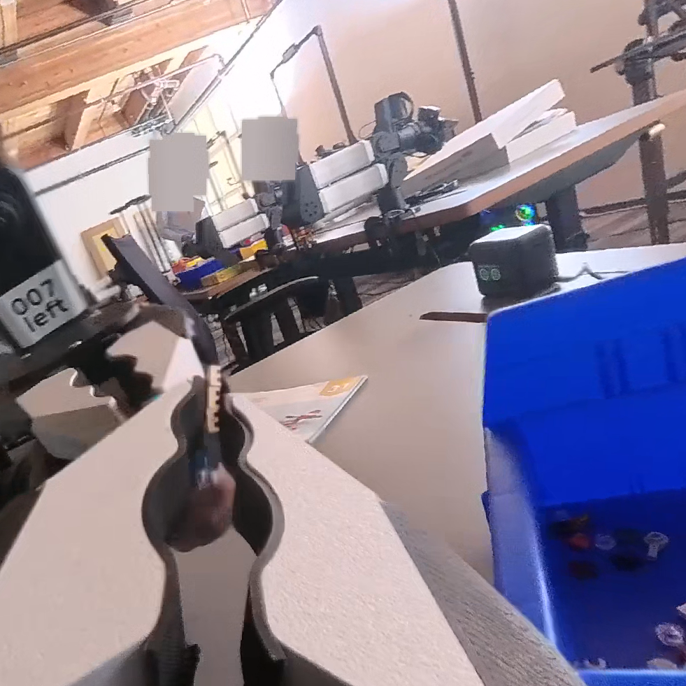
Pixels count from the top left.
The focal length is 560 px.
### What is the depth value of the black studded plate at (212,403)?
The depth is 13 cm.

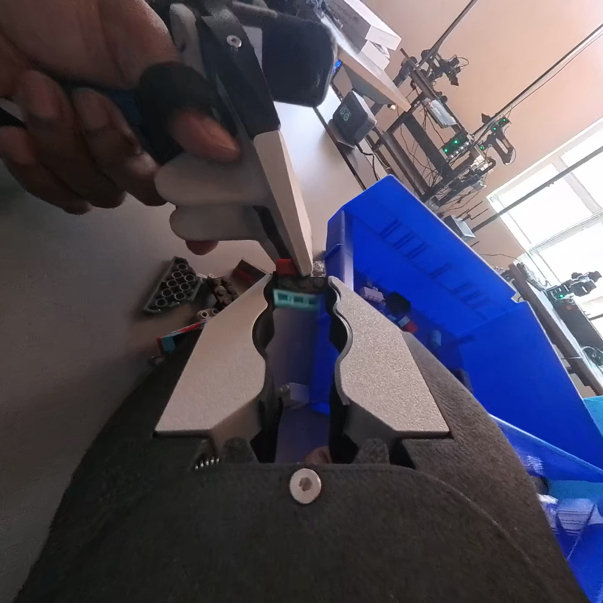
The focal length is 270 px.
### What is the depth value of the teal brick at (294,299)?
The depth is 13 cm.

